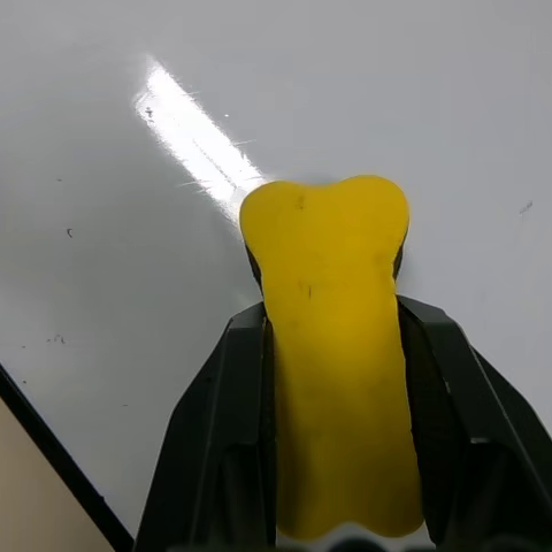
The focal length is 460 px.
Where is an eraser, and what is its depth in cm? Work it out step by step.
Pixel: (330, 346)
Opposite edges: (322, 186), (344, 522)
Size in pixels = √((344 - 322)² + (522 - 186)²) = 337 px
Physical size ≈ 6.3 cm
Distance from the camera = focal length · physical size / size in pixels = 460 · 6.3 / 337 = 8.6 cm
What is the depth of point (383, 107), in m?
0.12
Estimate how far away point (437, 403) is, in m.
0.07
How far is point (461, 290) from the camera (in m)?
0.11
